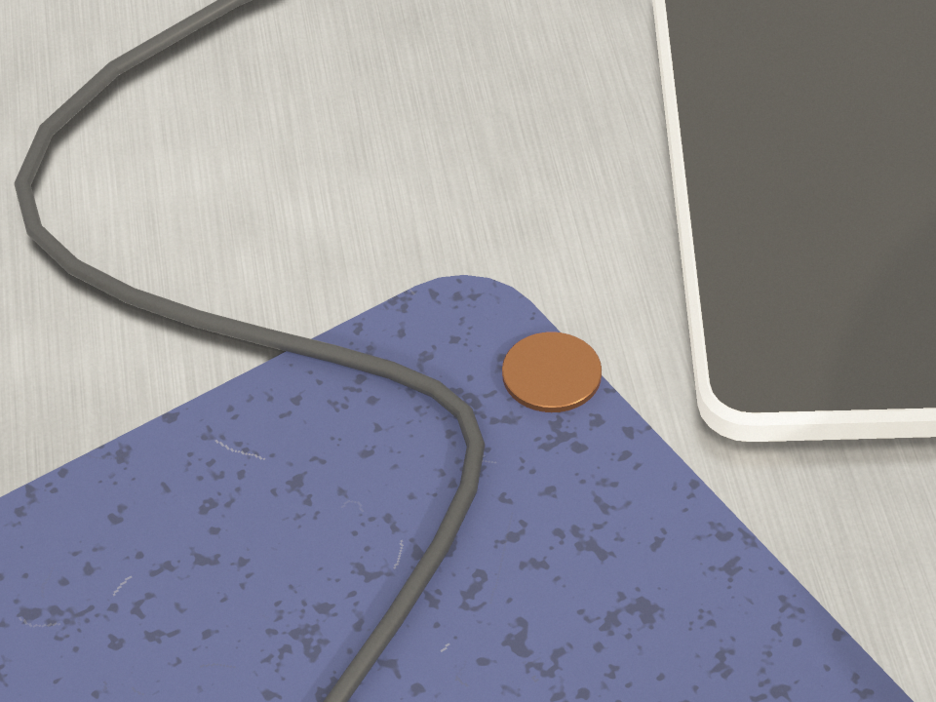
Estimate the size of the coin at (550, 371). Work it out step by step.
Real span ≈ 2.0 cm
Edges: (502, 371), (601, 371)
Apparent span = 601 - 502 = 99 px
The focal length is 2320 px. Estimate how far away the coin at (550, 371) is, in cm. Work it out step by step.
Distance = focal length · real span / apparent span = 2320 · 2.0 / 99 = 46.9 cm
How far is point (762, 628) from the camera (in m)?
0.427
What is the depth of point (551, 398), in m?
0.462
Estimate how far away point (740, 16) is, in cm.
52.7
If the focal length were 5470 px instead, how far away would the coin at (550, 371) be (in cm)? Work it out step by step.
Distance = focal length · real span / apparent span = 5470 · 2.0 / 99 = 110.5 cm
